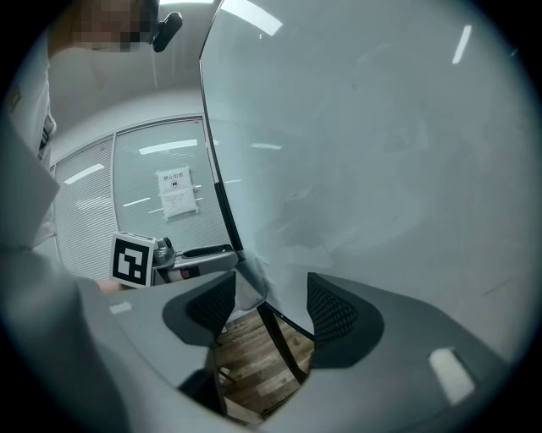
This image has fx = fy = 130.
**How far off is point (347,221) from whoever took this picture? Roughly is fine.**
In this image, the depth of point (347,221) is roughly 84 mm.

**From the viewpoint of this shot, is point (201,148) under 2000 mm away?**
yep

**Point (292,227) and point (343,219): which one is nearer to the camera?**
Between point (292,227) and point (343,219), the lens is nearest to point (343,219).

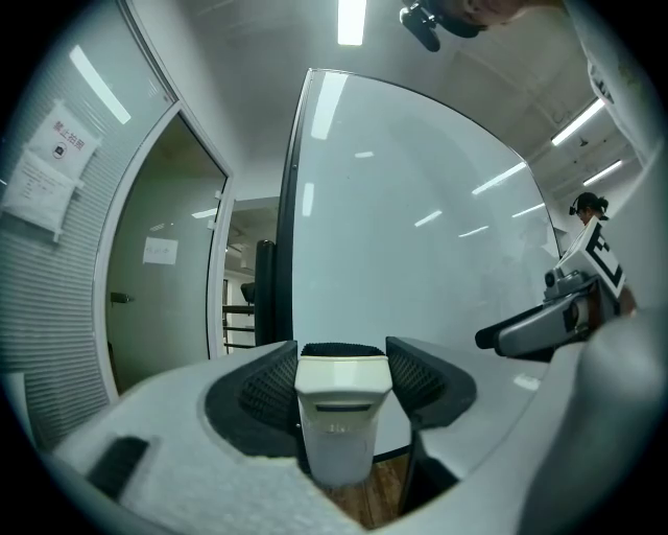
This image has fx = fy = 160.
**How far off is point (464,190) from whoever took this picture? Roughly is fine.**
In this image, the depth of point (464,190) is roughly 246 mm.

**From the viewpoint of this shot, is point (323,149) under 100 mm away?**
nope

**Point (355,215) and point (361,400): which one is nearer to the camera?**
Between point (355,215) and point (361,400), the lens is nearest to point (361,400).

